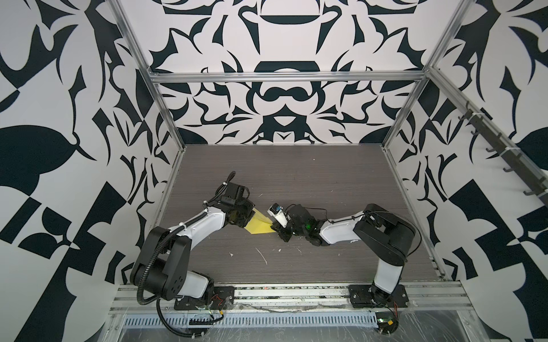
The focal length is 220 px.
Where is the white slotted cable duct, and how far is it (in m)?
(340, 319), 0.717 m
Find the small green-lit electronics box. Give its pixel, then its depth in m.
(385, 321), 0.722 m
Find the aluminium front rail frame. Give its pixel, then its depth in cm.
(448, 297), 77.6 cm
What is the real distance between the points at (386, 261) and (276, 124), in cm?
84.8
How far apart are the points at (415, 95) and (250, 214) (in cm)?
94.1
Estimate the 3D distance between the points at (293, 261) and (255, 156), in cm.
63.4
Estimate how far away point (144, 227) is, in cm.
94.7
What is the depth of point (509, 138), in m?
0.63
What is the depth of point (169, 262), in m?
0.44
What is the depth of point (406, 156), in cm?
110.4
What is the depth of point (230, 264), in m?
0.84
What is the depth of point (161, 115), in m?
1.09
